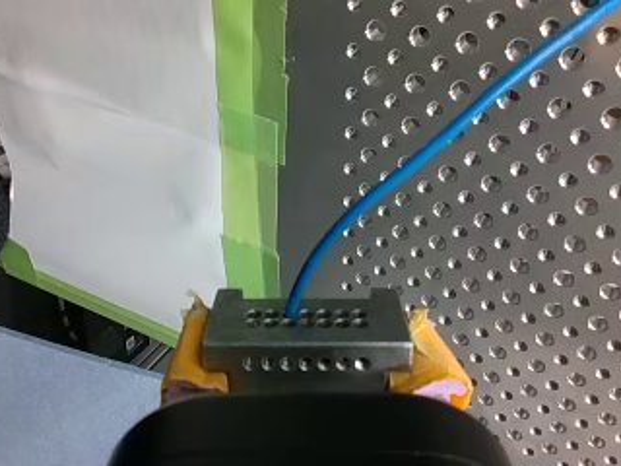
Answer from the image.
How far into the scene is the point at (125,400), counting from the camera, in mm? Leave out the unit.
495
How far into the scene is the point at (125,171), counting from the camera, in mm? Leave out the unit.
406
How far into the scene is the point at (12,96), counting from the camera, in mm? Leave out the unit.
454
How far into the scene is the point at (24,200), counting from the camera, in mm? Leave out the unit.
517
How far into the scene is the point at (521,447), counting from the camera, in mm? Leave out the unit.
348
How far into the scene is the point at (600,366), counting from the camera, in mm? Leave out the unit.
291
